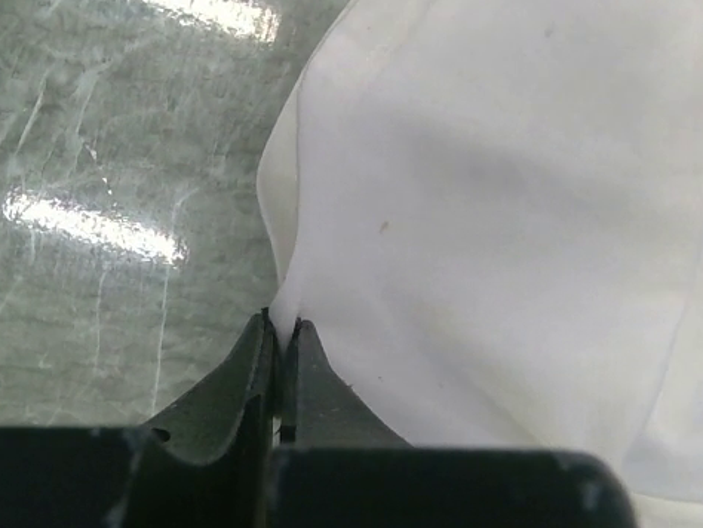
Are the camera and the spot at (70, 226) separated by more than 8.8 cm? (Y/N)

Y

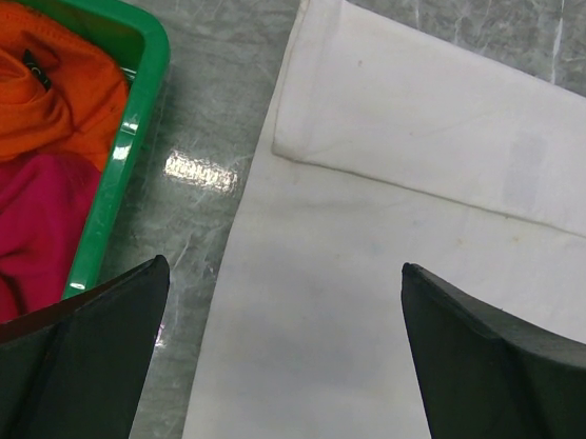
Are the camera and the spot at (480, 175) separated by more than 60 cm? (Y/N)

N

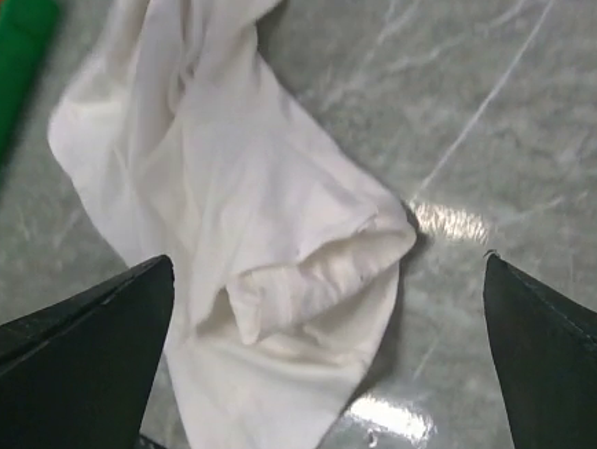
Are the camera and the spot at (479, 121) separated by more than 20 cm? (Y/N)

Y

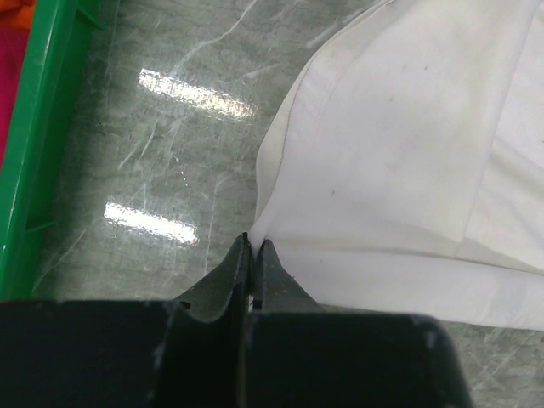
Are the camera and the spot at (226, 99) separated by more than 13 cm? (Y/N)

Y

